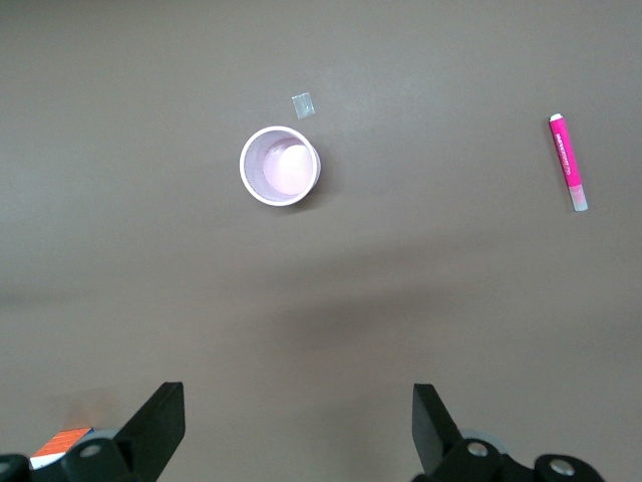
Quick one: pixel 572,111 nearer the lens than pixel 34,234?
yep
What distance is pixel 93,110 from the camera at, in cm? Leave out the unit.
54.3
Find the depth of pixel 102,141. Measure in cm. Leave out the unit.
55.1
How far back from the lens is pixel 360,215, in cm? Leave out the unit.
54.7
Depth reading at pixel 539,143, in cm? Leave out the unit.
51.2
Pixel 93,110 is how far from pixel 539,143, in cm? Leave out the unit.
61.3
